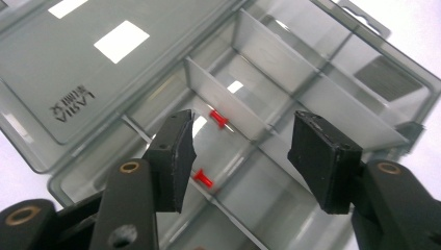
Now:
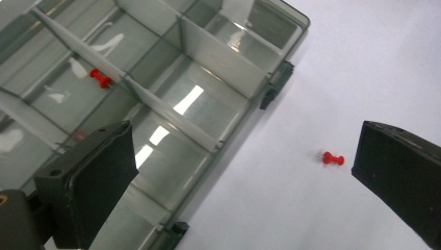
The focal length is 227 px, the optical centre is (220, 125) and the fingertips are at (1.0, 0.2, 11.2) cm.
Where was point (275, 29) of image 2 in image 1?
[391, 84]
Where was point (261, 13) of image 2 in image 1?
[381, 68]
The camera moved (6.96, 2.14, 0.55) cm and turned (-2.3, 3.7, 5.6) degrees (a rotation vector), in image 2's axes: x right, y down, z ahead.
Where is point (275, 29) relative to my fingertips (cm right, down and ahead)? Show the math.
Same point in image 1: (391, 84)
Lens distortion: small
With the camera's turn undone = (391, 84) rotated by (2.3, -3.7, -5.6) degrees = (366, 61)
Shift in x = 366 - 275 = 91 px
Pixels from centre = 366 - 220 = 146 px
Depth = (focal length × move right - pixels from centre × move ahead) / shift = (227 × 6.96 - 146 × 0.55) / 91 = (1579.92 - 80.3) / 91 = 1499.62 / 91 = 16.5 cm
Right of the camera = (x - centre x) × depth / focal length = (275 - 220) × 16.5 / 227 = 4.0 cm
Down from the camera = (y - centre y) × depth / focal length = (29 - 125) × 16.5 / 227 = -7.0 cm
Offset = (right, down, depth) - fingertips = (4.0, -7.0, 16.5) - (1.0, 0.2, 11.2) = (3.0, -7.2, 5.3) cm
Between the fingers? no
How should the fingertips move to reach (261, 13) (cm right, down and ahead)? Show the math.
Same point in image 1: (381, 68)
Lens distortion: small
With the camera's turn undone = (381, 68) rotated by (2.3, -3.7, -5.6) degrees = (355, 46)
Shift in x = 355 - 261 = 94 px
Pixels from centre = 355 - 220 = 135 px
Depth = (focal length × move right - pixels from centre × move ahead) / shift = (227 × 6.96 - 135 × 0.55) / 94 = (1579.92 - 74.25) / 94 = 1505.67 / 94 = 16.0 cm
Right of the camera = (x - centre x) × depth / focal length = (261 - 220) × 16.0 / 227 = 2.9 cm
Down from the camera = (y - centre y) × depth / focal length = (13 - 125) × 16.0 / 227 = -7.9 cm
Offset = (right, down, depth) - fingertips = (2.9, -7.9, 16.0) - (1.0, 0.2, 11.2) = (1.9, -8.1, 4.8) cm
Between the fingers? no
